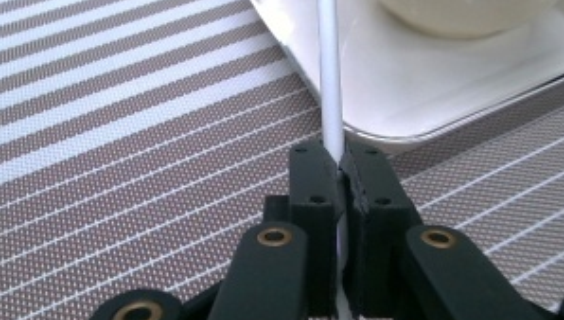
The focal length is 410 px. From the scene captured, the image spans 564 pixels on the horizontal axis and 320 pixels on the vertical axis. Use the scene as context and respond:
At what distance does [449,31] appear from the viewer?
19.0 centimetres

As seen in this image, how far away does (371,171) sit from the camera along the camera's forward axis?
0.312 ft

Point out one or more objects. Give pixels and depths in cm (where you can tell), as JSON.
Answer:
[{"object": "striped placemat", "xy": [95, 144], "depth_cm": 18.6}, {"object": "white square plate", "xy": [434, 88], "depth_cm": 18.3}, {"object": "thin white chopstick", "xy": [328, 48]}]

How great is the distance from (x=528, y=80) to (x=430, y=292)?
15.8 centimetres

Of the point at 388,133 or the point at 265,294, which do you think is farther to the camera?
the point at 388,133

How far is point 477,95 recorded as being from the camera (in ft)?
0.586

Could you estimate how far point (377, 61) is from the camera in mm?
195

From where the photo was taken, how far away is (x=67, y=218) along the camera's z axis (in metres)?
0.166

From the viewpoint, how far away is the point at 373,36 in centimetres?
20.5

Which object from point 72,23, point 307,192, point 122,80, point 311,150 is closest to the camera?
point 307,192

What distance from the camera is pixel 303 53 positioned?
7.98 inches

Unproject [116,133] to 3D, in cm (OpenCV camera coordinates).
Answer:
(-7.4, -1.2, 18.9)

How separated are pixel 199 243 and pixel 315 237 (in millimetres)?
82

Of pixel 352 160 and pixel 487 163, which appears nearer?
pixel 352 160

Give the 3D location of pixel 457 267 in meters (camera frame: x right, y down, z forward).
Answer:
(0.029, 0.018, 0.066)

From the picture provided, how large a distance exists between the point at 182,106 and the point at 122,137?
0.098 ft

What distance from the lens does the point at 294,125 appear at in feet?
0.595

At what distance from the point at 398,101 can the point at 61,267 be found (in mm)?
151
